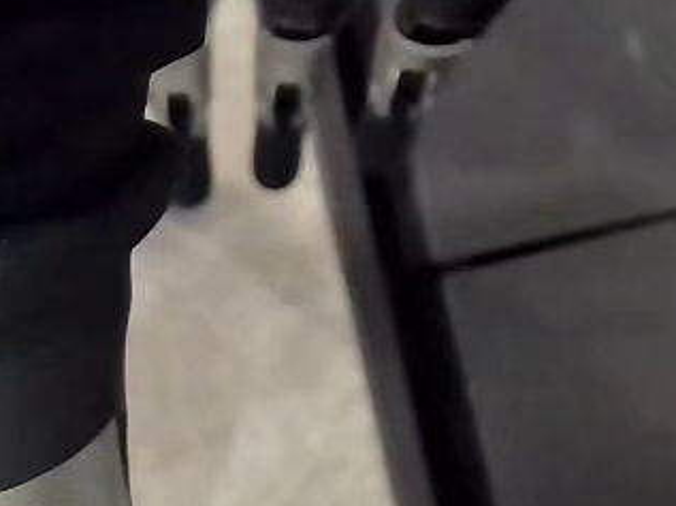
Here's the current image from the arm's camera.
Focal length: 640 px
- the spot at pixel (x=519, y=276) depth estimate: 0.265 m
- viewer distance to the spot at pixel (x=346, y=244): 0.212 m
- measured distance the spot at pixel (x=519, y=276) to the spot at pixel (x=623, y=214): 0.084 m
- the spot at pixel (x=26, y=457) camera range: 0.058 m
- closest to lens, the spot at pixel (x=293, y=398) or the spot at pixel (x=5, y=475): the spot at pixel (x=5, y=475)
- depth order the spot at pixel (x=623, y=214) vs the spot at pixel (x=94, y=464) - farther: the spot at pixel (x=623, y=214)
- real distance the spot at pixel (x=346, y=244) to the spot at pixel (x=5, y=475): 0.160 m
